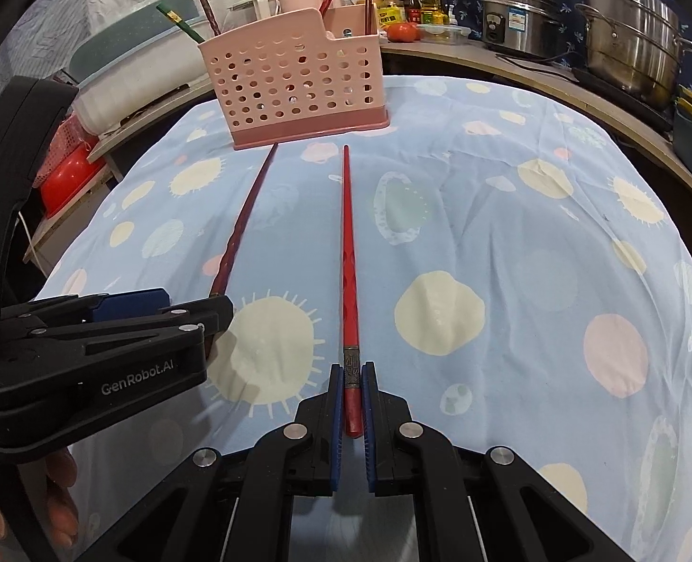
How far back from the lens is the spot at pixel 208,172, in centimetres? Use a full sentence.

Seen from the camera, the spot at pixel 208,172 lies at a depth of 28.3 cm.

Does the spot at pixel 242,373 lie beyond 27 cm of the camera?

No.

Please report the distance between the lens and the spot at pixel 437,68. (Unit: centimetres) Use a full sentence.

The camera's distance to the spot at pixel 437,68 comes out to 60.2 cm.

